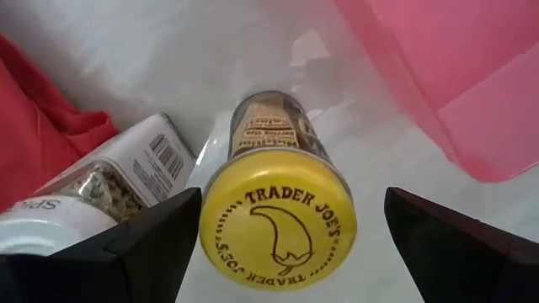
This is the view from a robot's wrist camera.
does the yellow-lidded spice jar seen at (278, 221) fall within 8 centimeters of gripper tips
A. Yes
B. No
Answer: A.
